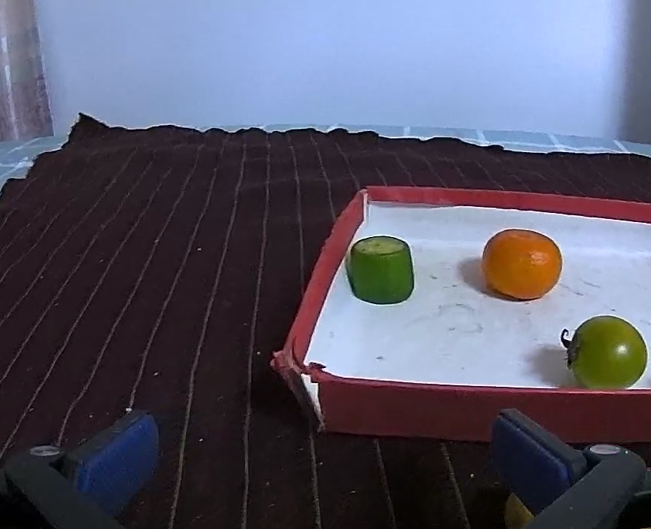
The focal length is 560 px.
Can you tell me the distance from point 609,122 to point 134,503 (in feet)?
2.974

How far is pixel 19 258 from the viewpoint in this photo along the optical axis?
359mm

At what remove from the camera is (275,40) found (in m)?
0.928

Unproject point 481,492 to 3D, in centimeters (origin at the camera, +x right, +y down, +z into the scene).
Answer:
(5.4, 7.9, 18.0)

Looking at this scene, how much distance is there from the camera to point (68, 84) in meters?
1.062

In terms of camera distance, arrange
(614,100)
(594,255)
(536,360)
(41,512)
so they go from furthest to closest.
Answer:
(614,100) > (594,255) > (536,360) > (41,512)

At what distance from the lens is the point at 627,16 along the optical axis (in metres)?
0.746

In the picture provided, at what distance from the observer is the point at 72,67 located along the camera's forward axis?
104.5cm

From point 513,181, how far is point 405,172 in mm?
97

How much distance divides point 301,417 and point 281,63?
837 millimetres

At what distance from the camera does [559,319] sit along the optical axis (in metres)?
0.274

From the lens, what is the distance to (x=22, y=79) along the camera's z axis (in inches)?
41.30

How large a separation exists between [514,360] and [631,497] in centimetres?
17.4

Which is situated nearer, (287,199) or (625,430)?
(625,430)

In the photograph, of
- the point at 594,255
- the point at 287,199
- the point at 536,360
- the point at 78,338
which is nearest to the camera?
the point at 536,360

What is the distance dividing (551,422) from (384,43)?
816 millimetres

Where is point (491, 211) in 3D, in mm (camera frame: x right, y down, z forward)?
(105, -34, 347)

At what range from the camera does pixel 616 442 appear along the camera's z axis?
189 mm

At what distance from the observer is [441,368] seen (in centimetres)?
24.4

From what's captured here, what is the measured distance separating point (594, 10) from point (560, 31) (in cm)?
7.1

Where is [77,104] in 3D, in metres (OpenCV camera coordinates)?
(-0.524, -0.342, 1.078)

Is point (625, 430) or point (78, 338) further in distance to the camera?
point (78, 338)

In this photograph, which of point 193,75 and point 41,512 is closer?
point 41,512
